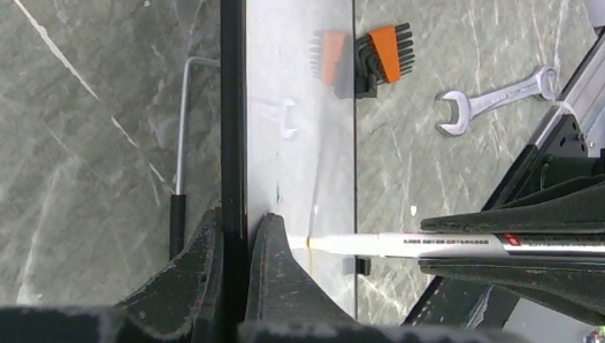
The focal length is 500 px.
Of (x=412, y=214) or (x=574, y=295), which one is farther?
(x=412, y=214)

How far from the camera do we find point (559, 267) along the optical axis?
17.2cm

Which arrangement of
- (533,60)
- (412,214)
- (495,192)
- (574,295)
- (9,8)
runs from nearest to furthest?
(574,295), (9,8), (412,214), (495,192), (533,60)

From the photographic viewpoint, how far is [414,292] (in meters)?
0.493

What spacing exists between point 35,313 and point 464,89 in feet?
1.783

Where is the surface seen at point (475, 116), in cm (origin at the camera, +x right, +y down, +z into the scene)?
(18.5, -5.9, 54.5)

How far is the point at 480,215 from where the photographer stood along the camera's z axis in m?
0.188

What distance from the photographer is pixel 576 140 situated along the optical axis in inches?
25.77

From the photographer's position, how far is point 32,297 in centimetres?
29.0

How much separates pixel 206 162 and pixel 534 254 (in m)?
0.239

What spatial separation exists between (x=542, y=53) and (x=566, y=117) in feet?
0.292

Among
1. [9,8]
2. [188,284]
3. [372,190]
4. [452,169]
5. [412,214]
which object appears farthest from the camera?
[452,169]

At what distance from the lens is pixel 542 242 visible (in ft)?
0.585

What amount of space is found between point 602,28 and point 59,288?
77.9cm

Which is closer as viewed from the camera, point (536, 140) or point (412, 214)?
point (412, 214)

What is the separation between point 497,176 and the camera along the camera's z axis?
0.571 m

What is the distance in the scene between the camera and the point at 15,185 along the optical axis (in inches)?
11.19

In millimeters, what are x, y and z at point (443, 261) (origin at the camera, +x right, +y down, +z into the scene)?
(52, 34, 189)

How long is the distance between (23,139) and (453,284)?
0.423m

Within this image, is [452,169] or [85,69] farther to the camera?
[452,169]

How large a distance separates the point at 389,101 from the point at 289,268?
386mm

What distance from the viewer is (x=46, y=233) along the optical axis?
0.295 m

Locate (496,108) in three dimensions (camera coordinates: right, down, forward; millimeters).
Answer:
(216, -70, 570)
